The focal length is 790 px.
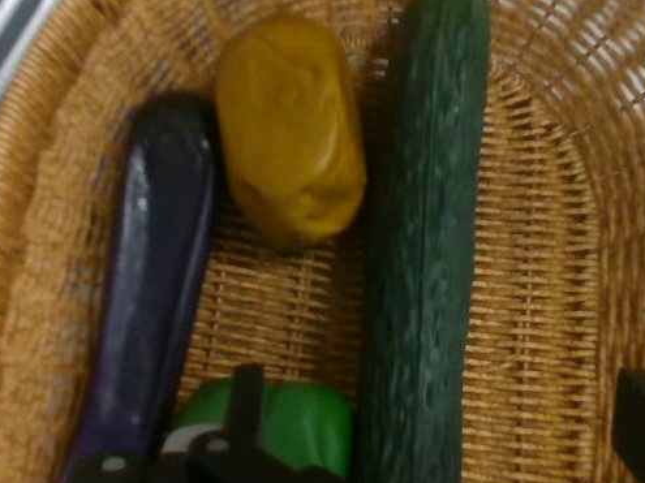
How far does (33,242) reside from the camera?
11.10 inches

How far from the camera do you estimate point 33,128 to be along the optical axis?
0.28 metres

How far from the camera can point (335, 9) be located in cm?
33.5

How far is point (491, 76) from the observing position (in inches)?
13.09

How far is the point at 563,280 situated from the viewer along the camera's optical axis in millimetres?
309

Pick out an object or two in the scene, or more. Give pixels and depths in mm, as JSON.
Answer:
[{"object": "basket wall", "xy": [29, 272], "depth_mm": 280}, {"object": "long dark green cucumber", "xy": [428, 259], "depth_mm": 269}, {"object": "dark purple eggplant", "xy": [147, 288], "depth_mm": 279}, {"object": "green pepper", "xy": [276, 419], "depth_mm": 249}]

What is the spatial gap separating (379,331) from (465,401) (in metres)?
0.06

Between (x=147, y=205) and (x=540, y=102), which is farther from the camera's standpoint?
(x=540, y=102)

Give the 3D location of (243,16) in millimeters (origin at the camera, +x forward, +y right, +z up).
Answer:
(327, -33, 93)

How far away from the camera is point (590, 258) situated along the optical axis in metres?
0.31

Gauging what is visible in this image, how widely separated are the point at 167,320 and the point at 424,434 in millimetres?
98

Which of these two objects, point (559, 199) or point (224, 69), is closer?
point (224, 69)

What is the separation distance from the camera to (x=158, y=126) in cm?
29.1

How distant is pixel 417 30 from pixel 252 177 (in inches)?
3.25

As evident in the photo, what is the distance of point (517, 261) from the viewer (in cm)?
31.3

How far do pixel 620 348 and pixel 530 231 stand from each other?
0.180 feet

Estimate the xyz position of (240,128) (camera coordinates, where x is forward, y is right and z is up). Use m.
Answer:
(0.277, -0.029, 0.040)
